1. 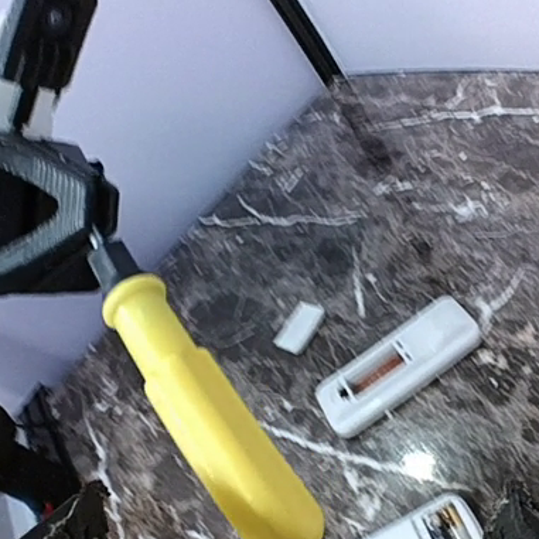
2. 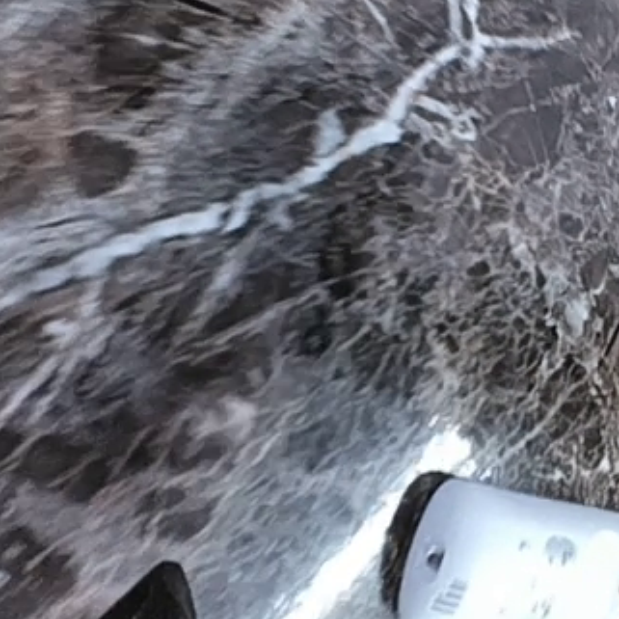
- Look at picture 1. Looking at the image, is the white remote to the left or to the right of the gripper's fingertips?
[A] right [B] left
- A
